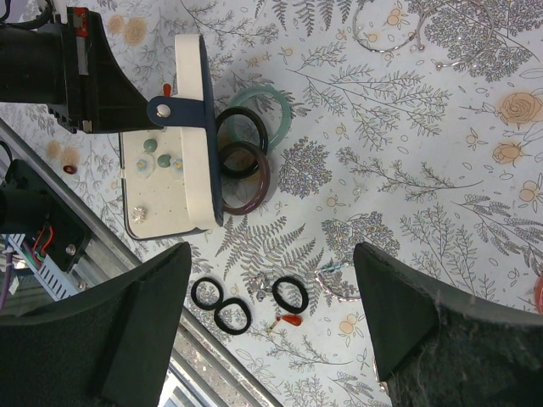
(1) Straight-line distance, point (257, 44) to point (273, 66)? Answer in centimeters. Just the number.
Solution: 3.6
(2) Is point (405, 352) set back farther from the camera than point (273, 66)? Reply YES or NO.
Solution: NO
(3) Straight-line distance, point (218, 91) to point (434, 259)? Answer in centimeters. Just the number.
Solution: 29.2
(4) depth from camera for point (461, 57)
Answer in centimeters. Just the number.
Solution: 29.7
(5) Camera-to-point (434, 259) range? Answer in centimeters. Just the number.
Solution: 29.4
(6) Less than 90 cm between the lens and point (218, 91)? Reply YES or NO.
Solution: YES
